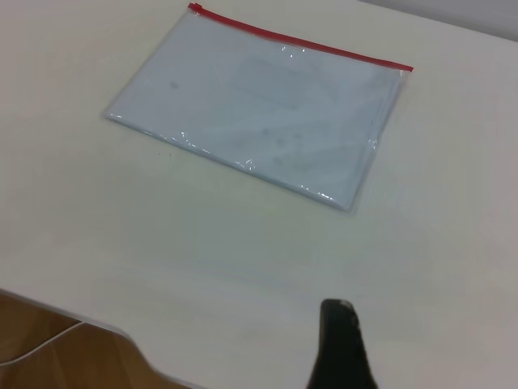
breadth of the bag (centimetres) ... 31.4
